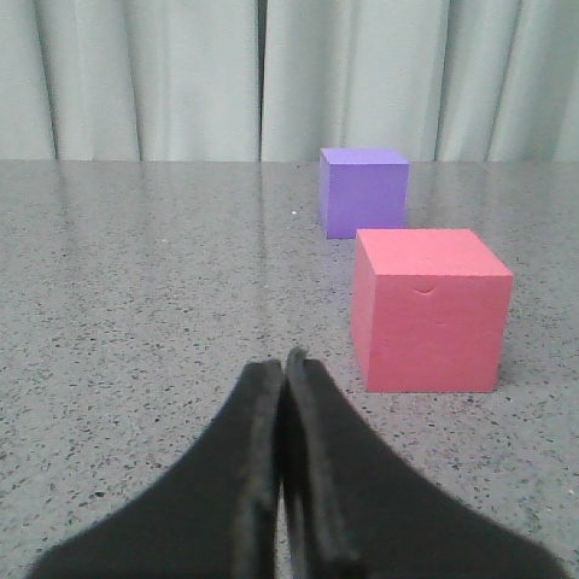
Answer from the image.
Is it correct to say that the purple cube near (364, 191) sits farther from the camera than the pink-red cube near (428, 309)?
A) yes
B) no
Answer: A
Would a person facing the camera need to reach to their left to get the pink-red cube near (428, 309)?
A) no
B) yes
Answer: B
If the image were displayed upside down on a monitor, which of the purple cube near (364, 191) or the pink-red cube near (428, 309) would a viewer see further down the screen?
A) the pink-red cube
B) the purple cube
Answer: B
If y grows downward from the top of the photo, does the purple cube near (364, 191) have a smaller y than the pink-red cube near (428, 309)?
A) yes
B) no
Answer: A
